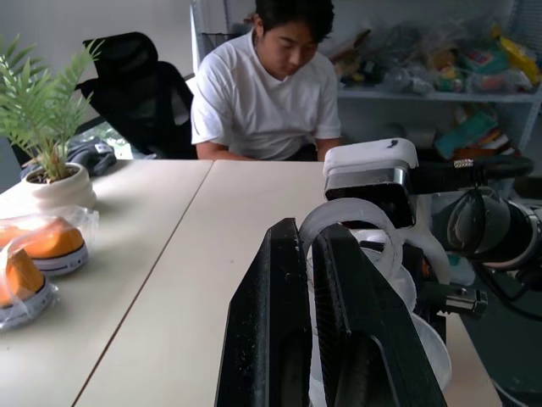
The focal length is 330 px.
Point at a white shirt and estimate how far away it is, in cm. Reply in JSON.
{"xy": [267, 97], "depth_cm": 98.9}
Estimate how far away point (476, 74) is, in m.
1.41
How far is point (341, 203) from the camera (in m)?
0.10
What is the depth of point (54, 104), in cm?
45.4
